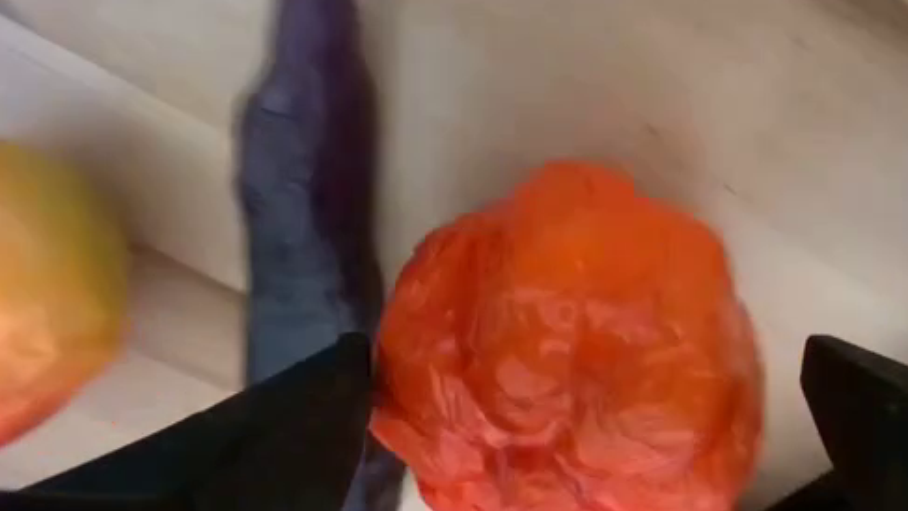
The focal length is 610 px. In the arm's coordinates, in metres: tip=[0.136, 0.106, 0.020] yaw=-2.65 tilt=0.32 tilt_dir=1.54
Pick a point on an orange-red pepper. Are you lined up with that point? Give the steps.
Orange-red pepper: at (573, 362)
Where the gripper would land: (598, 359)
Gap right in the image ≈ -0.003 m
Gap up in the image ≈ 0.013 m
Image right, in the arm's axes = (cos(yaw), sin(yaw)) = (cos(-2.65), sin(-2.65)) = (-0.882, -0.472)
Image up, in the arm's axes = (-sin(yaw), cos(yaw)) = (0.472, -0.882)
Move = gap right × image right + gap up × image up = -0.003 × (-0.882, -0.472) + 0.013 × (0.472, -0.882) = (0.009, -0.010) m
Target = tip + move = (0.136, 0.106) + (0.009, -0.010) = (0.145, 0.096) m
Distance to move = √(0.009² + (-0.010)²) = 0.013 m
Lined up (within 0.02 m)? 0.013 < 0.02, so yes
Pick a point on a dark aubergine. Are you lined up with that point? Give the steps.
Dark aubergine: at (312, 215)
Where the gripper would land: (598, 359)
Gap right in the image ≈ -0.058 m
Gap up in the image ≈ 0.017 m
Image right, in the arm's axes = (cos(yaw), sin(yaw)) = (cos(-2.65), sin(-2.65)) = (-0.882, -0.472)
Image up, in the arm's axes = (-sin(yaw), cos(yaw)) = (0.472, -0.882)
Move = gap right × image right + gap up × image up = -0.058 × (-0.882, -0.472) + 0.017 × (0.472, -0.882) = (0.059, 0.012) m
Target = tip + move = (0.136, 0.106) + (0.059, 0.012) = (0.195, 0.118) m
Distance to move = √(0.059² + 0.012²) = 0.060 m
Lined up (within 0.02 m)? 0.060 ≥ 0.02, so no
